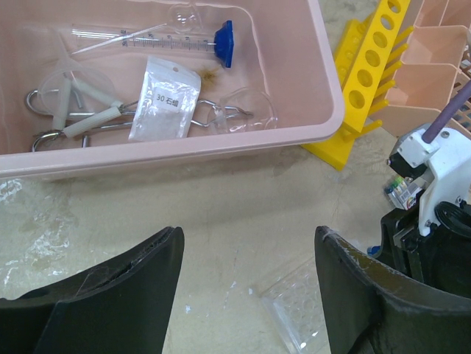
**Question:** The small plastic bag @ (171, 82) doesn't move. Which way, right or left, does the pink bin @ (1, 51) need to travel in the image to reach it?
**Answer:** right

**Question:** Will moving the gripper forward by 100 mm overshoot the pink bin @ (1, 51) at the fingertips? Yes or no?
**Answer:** No.

